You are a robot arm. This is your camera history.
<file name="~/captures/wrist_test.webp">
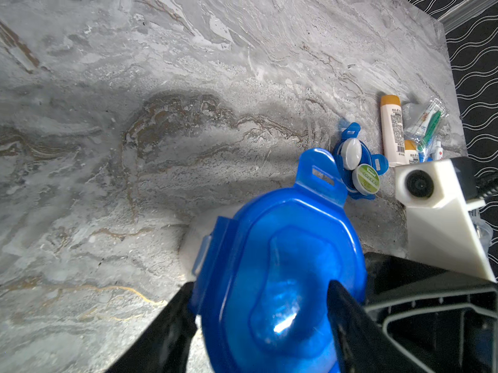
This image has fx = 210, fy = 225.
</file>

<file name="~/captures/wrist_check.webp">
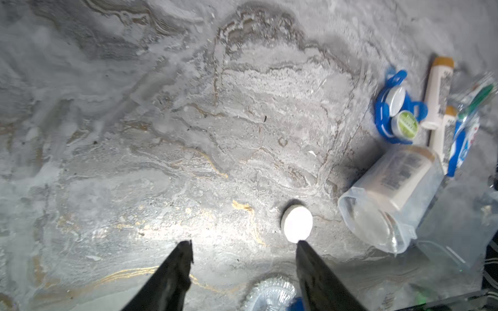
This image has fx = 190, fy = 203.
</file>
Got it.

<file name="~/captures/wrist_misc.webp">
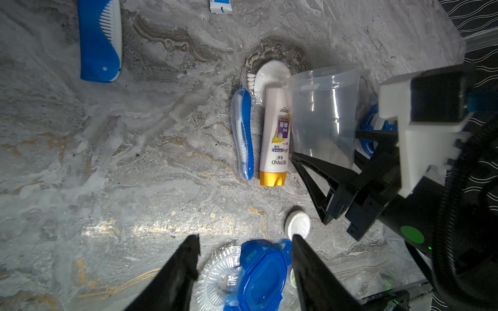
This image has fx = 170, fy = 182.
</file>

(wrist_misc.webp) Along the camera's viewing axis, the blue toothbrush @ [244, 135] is 21.1 cm out.
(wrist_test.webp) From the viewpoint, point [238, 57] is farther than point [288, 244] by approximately 14.8 cm.
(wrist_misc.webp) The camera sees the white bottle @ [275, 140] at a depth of 22.3 cm.
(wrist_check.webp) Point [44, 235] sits 15.5 cm from the camera.
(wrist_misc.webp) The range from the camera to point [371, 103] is 34.8 cm.
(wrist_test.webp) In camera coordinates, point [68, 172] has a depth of 17.4 cm.
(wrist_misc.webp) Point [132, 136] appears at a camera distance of 17.0 cm.
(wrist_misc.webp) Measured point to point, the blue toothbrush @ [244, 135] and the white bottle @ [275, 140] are 4.2 cm apart.
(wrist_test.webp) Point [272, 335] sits 8.7 cm from the camera.
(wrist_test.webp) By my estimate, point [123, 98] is 19.2 cm from the camera.
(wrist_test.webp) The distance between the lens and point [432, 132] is 34.1 cm.
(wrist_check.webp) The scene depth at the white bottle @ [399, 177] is 23.2 cm.
